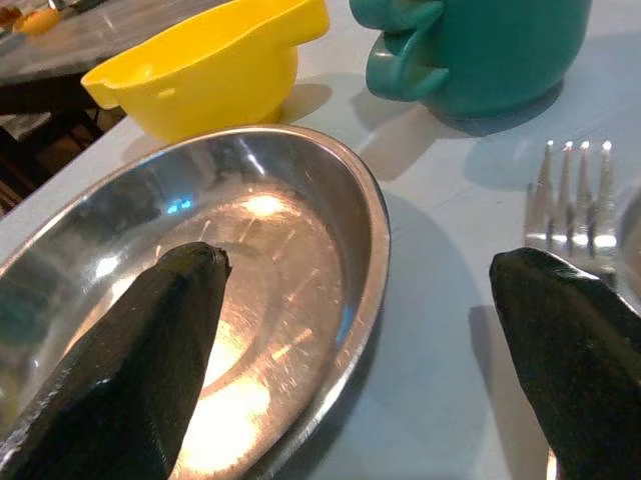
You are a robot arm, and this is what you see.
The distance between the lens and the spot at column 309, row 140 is 0.15 m.
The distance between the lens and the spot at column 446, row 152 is 0.18 m.
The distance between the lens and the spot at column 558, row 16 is 0.13 m.
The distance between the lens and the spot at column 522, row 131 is 0.17 m.
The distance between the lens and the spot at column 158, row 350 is 0.06 m.
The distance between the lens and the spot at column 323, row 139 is 0.15 m.
